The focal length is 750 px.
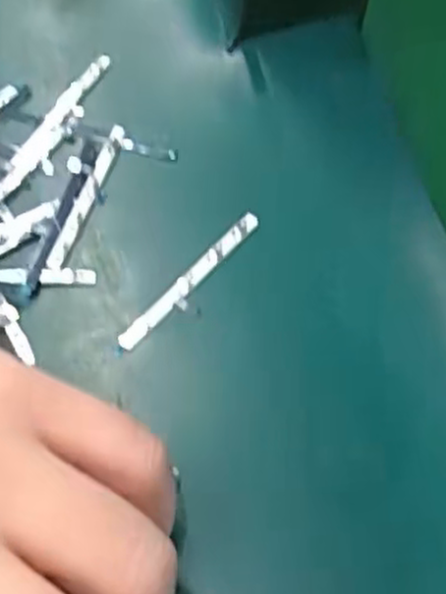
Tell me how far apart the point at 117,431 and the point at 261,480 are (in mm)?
54

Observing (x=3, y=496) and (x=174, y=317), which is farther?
(x=174, y=317)

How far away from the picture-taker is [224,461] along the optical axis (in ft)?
0.660

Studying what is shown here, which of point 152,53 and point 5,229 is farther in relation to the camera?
point 152,53

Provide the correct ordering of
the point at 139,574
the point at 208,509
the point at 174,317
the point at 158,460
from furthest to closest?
1. the point at 174,317
2. the point at 208,509
3. the point at 158,460
4. the point at 139,574

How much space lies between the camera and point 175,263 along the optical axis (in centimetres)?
22.9

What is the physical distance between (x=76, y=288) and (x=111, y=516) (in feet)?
0.310

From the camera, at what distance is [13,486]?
143 mm

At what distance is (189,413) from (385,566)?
66 mm

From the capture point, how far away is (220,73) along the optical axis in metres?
0.269

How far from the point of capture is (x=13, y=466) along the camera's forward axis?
14.5cm

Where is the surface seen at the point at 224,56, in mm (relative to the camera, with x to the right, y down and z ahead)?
(1, -85, 271)

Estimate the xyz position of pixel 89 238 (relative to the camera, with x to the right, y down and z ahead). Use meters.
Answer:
(-0.041, -0.018, 0.233)

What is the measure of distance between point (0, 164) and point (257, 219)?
0.279 ft

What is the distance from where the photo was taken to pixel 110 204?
9.48 inches

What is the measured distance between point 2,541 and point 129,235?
11.7 cm

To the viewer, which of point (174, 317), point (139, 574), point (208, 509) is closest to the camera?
point (139, 574)

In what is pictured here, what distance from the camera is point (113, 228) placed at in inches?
9.28

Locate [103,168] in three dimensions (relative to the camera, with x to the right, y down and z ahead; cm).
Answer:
(-3.9, -4.1, 24.8)

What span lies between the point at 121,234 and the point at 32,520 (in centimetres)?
11.2

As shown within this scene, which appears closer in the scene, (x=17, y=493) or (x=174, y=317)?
(x=17, y=493)

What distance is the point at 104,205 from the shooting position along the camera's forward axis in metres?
0.240

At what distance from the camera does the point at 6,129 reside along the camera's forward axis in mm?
257
